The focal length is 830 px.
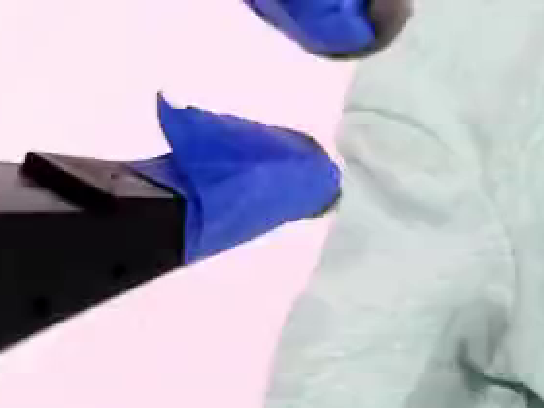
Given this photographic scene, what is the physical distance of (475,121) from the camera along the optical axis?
0.221m

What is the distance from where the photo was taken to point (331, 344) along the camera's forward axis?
208 millimetres

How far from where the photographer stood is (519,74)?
0.219 meters

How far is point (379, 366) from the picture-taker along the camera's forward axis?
0.641 ft

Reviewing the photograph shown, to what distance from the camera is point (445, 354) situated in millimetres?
187

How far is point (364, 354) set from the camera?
200 millimetres
